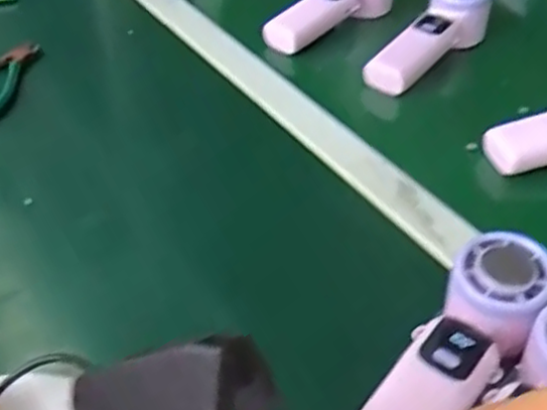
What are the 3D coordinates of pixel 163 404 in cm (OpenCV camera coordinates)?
(-3.3, 5.9, 20.5)

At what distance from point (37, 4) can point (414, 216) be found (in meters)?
0.502

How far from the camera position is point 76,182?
1.731 feet

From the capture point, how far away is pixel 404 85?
2.063ft

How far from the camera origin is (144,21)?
27.58 inches

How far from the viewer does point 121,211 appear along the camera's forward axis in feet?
1.748

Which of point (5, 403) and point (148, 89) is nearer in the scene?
point (5, 403)

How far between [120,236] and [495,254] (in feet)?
0.927

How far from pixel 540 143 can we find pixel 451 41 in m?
0.164

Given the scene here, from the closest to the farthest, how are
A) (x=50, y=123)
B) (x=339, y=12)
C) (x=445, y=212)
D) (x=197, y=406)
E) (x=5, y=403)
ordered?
(x=197, y=406)
(x=5, y=403)
(x=445, y=212)
(x=50, y=123)
(x=339, y=12)

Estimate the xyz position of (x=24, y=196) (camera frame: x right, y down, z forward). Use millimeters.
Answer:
(-185, -6, 513)

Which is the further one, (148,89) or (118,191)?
(148,89)

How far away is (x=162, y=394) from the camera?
20.7cm

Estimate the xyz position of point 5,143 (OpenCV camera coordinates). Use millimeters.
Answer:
(-222, -51, 569)

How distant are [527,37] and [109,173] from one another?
64.0cm

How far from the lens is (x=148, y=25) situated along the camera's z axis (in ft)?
2.270

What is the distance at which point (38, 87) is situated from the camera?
24.79 inches

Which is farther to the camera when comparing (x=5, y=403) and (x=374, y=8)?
(x=374, y=8)

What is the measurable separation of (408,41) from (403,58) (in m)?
0.021

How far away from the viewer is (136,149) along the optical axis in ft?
1.823

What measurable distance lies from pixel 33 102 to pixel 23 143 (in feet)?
0.200

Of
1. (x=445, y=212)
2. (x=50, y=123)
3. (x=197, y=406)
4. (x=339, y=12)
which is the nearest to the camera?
(x=197, y=406)

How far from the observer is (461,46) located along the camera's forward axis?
681mm
